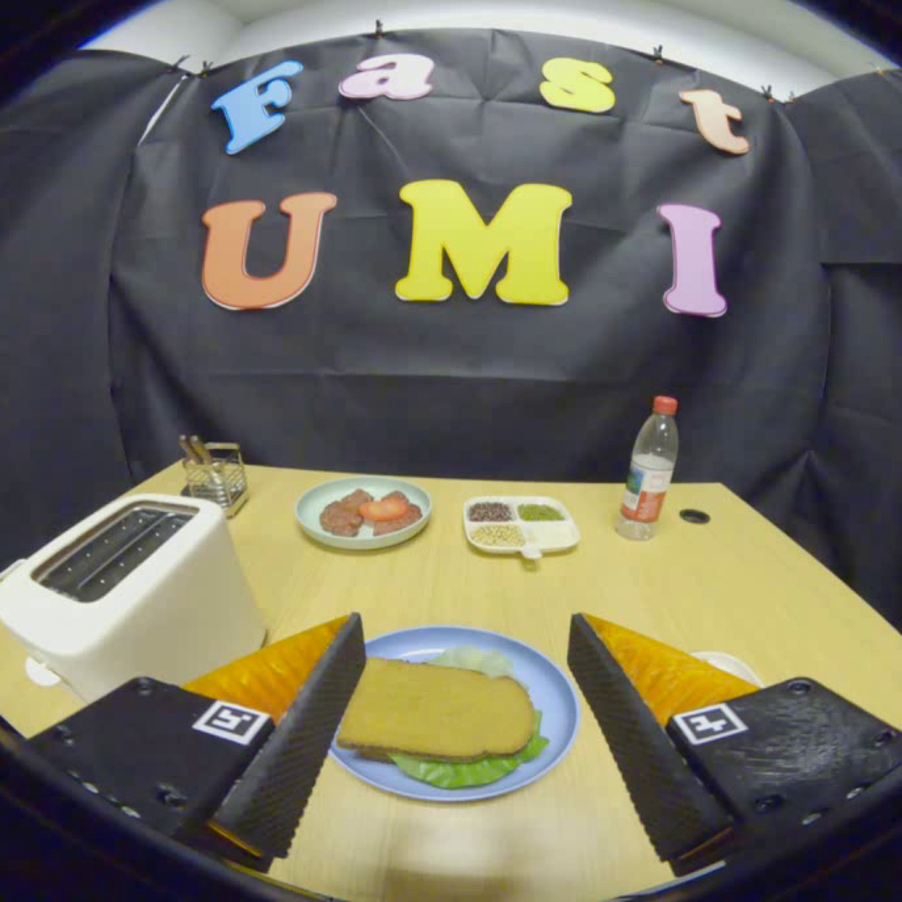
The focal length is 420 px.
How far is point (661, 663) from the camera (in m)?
0.098
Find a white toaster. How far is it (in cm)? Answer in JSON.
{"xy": [171, 630], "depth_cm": 17.8}
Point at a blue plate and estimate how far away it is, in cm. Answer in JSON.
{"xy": [415, 644], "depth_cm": 33.3}
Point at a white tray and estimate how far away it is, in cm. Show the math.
Pixel: (550, 536)
Opposite edges: (464, 527), (577, 527)
Apparent size = 577 - 464 = 113 px
True size: about 16.4 cm
Depth = focal length * true size / apparent size = 420 * 16.4 / 113 = 61.0 cm
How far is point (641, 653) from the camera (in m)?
0.107
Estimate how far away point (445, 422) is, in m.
0.871
